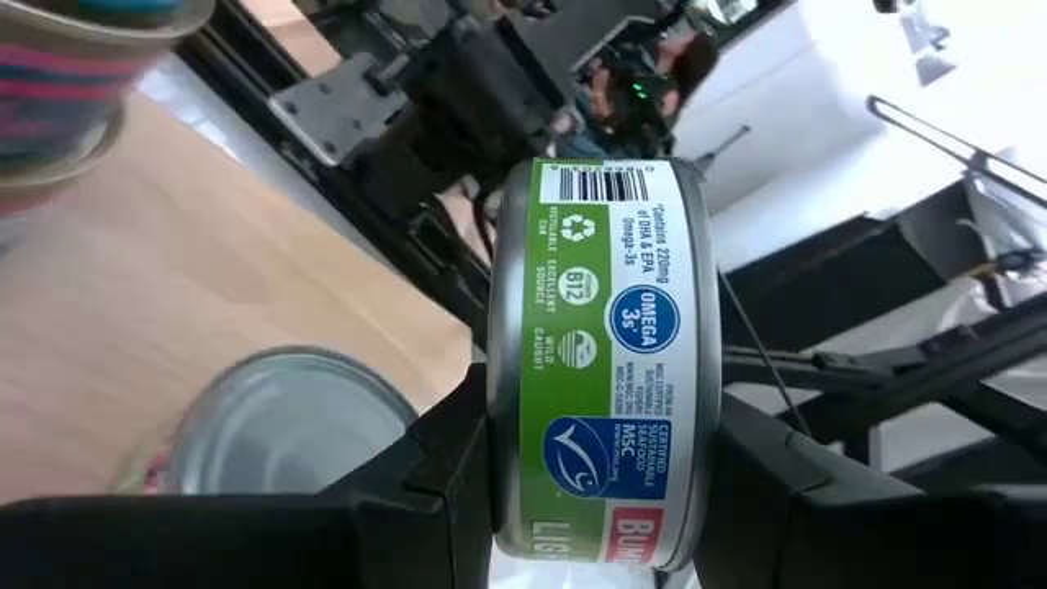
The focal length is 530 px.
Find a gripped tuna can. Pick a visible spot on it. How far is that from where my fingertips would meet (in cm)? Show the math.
Where the fingertips would meet: at (577, 391), depth ~ 11.0 cm
Gripped tuna can: at (606, 295), depth ~ 8.1 cm
Ahead = object depth - fingertip depth = 8.1 - 11.0 = -2.9 cm
Right of the fingertips ~ 0.2 cm
Down from the fingertips ~ -2.0 cm
Total distance = sqrt(ahead**2 + right**2 + down**2) = sqrt((-2.9)**2 + 0.2**2 + (-2.0)**2) = 3.5 cm
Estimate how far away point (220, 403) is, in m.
0.121
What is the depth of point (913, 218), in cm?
266.5
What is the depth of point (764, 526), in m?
0.063
